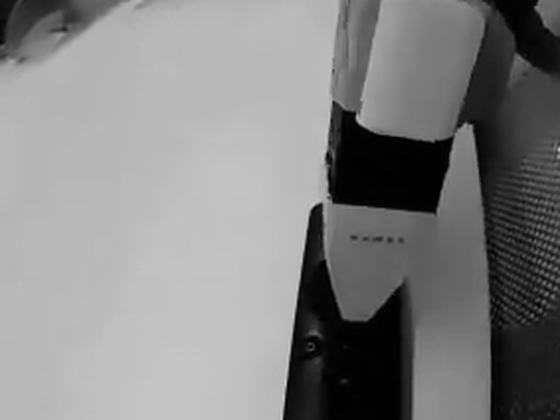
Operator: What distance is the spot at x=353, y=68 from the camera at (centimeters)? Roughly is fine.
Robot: 8
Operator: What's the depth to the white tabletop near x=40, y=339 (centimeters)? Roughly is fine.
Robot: 16
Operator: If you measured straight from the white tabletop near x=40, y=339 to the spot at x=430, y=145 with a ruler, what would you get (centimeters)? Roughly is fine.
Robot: 18
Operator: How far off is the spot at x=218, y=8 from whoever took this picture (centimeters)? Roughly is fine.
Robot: 41
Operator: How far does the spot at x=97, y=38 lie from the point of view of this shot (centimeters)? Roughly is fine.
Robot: 42
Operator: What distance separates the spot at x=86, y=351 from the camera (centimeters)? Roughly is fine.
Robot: 15
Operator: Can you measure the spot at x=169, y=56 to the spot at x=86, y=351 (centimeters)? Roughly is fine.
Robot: 26
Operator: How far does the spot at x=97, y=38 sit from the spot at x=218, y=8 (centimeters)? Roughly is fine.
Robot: 14
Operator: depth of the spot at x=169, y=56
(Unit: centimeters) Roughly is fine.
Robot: 34
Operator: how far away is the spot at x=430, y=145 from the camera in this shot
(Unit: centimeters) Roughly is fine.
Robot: 8
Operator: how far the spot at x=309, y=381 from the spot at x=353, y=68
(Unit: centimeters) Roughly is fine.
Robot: 9
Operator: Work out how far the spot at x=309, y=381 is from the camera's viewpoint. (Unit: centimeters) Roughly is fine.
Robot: 12
